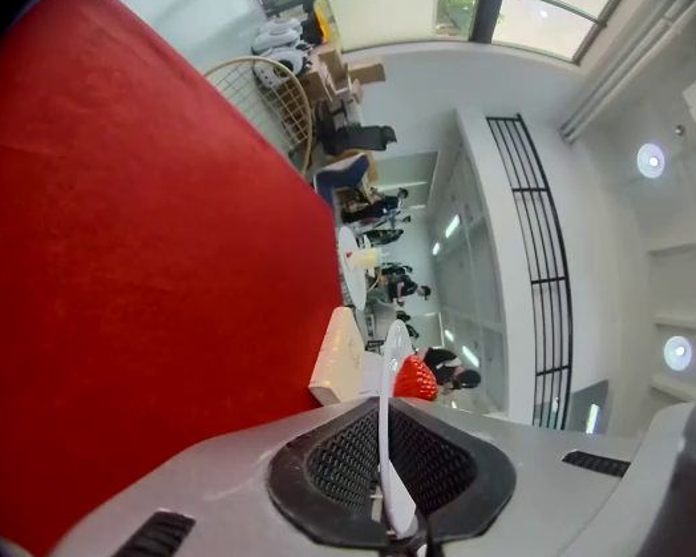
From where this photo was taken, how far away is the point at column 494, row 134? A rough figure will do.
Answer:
2.5 m
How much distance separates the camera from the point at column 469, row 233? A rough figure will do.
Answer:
3.4 m
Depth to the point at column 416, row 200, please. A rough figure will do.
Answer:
4.9 m
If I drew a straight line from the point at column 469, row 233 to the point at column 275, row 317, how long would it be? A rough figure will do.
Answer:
4.1 m
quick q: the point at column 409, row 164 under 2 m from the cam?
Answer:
No
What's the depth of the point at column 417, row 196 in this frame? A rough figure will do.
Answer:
4.9 m
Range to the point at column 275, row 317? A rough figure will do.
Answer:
0.3 m
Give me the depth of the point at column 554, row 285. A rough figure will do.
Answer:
2.1 m
